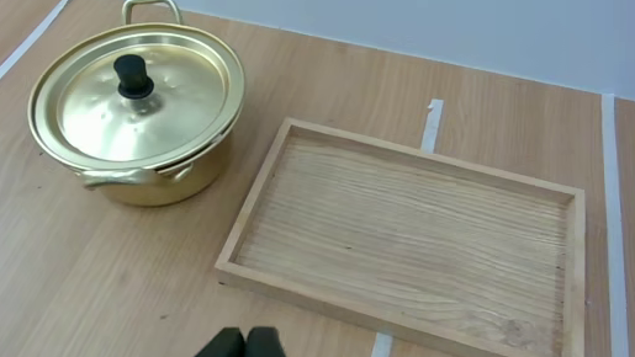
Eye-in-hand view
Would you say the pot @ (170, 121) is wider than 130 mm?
Yes.
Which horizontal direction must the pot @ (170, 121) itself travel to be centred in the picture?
Right.
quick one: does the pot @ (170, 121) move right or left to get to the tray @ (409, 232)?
Right.
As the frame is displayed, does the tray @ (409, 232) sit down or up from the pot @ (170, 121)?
Down.
